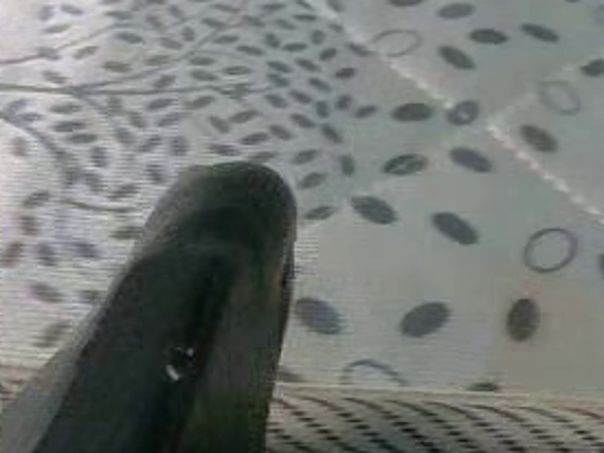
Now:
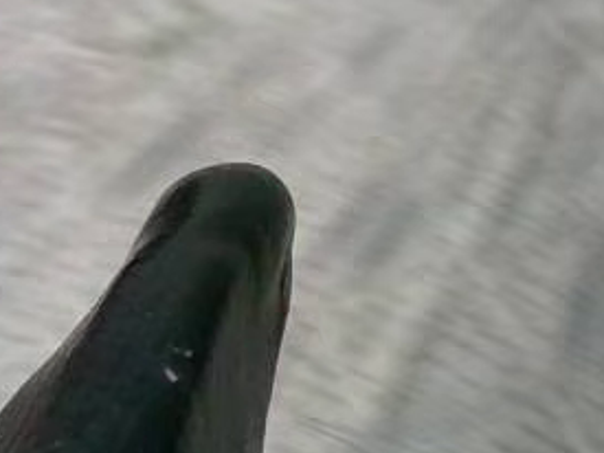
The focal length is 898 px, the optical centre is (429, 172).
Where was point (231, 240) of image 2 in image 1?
on the gripper
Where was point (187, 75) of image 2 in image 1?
out of view
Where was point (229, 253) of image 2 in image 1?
on the gripper
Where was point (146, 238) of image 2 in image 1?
on the gripper
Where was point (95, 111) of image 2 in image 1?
out of view
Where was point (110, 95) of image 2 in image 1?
out of view
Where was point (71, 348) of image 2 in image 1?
on the gripper
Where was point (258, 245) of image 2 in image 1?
on the gripper
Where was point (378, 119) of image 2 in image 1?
out of view
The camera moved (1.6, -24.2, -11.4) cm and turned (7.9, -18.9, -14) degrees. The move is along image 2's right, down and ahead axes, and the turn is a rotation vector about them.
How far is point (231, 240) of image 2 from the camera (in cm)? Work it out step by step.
In image 1: it moves with the camera, so can't triangulate
Depth: about 8.3 cm
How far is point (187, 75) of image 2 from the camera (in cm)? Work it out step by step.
In image 1: out of view, so can't triangulate
Depth: about 66.5 cm
